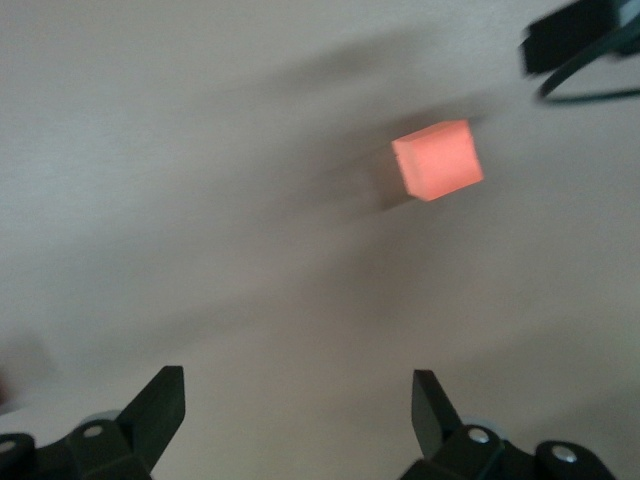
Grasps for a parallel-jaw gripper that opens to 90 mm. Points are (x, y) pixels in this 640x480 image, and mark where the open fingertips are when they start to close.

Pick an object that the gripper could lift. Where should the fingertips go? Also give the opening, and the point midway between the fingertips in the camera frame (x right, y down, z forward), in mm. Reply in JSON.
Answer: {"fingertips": [[397, 180], [473, 142]], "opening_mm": 88, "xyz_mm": [117, -86, 403]}

